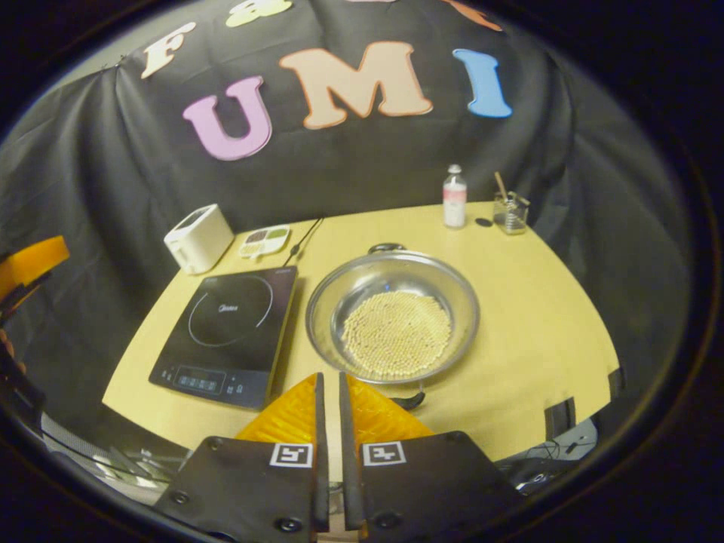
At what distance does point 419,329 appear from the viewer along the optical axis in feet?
1.241

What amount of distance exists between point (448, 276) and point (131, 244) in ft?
3.514

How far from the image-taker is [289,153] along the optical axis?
60.5 centimetres

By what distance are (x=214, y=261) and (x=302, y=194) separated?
0.362m

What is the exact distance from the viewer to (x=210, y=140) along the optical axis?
0.508m

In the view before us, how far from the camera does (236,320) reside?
0.373 metres

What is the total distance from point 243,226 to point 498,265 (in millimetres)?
791

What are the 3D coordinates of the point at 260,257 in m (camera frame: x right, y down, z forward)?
(-0.281, -0.046, 0.630)

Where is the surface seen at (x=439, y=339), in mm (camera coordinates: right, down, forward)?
(125, 120, 356)

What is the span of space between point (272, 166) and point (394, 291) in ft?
1.782

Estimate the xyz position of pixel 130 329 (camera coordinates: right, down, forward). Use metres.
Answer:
(-0.822, 0.237, 0.543)

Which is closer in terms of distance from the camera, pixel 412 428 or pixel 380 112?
pixel 412 428

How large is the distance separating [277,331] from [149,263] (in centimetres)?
81.2

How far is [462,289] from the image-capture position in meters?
0.374

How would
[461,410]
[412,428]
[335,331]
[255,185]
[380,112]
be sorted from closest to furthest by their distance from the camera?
[412,428] < [461,410] < [335,331] < [380,112] < [255,185]

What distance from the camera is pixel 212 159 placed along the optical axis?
55.7cm

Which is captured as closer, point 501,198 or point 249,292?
point 249,292

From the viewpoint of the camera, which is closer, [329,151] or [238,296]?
[238,296]

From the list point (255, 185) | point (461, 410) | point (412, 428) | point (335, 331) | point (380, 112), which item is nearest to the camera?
point (412, 428)

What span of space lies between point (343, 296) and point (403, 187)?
484mm

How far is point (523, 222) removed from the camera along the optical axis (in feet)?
1.813

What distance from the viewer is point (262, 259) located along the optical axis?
62.5cm

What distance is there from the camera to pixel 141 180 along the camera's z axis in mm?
495
